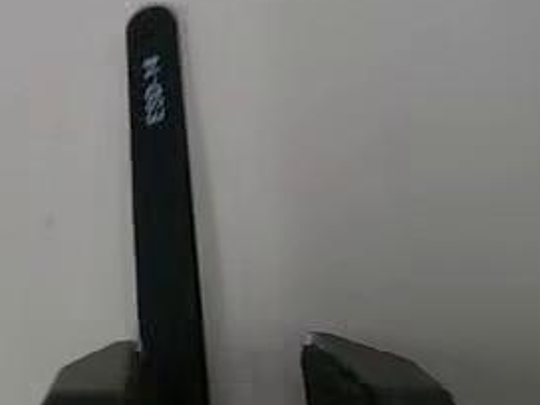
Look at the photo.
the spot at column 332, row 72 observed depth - 12cm
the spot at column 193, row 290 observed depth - 11cm
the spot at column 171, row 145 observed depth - 12cm
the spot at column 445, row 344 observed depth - 10cm
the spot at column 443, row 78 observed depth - 11cm
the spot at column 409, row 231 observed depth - 11cm
